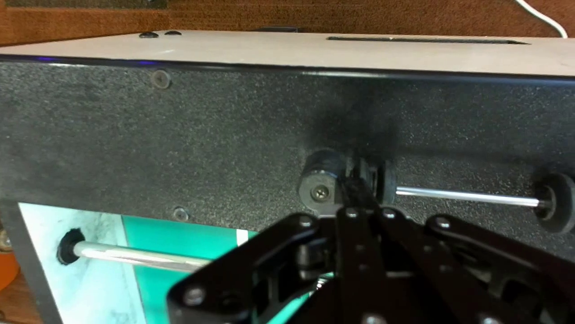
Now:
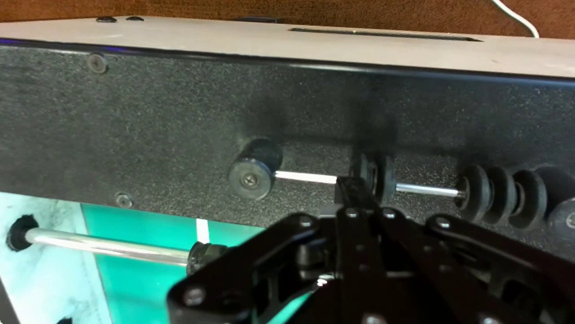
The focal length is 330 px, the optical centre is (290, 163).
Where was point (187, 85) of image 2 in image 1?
[251, 98]
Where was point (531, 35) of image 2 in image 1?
[559, 35]
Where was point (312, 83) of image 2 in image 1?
[380, 92]
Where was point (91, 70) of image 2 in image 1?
[155, 86]
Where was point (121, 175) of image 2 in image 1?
[179, 188]
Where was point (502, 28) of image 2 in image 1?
[527, 29]
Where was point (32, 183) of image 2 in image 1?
[89, 198]
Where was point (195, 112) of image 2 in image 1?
[257, 125]
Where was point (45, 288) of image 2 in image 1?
[90, 301]
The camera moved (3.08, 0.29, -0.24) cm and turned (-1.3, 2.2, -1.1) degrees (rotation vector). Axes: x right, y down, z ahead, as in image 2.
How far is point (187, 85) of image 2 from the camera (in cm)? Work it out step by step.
Same point in image 1: (251, 98)
Lens distortion: small
With the camera's turn undone = (251, 98) rotated by (1.3, -2.2, 1.1) degrees = (239, 89)
Parallax in x = 239 - 187 = 52 px
Pixels from centre = 239 - 290 = -51 px
Depth = (focal length * move right - pixels from centre * move ahead) / parallax = (330 * 3.08 - (-51) * (-0.24)) / 52 = (1016.4 - 12.24) / 52 = 1004.16 / 52 = 19.3 cm
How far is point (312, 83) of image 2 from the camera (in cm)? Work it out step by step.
Same point in image 1: (380, 92)
Lens distortion: small
With the camera's turn undone = (380, 92) rotated by (1.3, -2.2, 1.1) degrees = (368, 86)
Parallax in x = 368 - 312 = 56 px
Pixels from centre = 368 - 290 = 78 px
Depth = (focal length * move right - pixels from centre * move ahead) / parallax = (330 * 3.08 - 78 * (-0.24)) / 56 = (1016.4 - (-18.72)) / 56 = 1035.12 / 56 = 18.5 cm
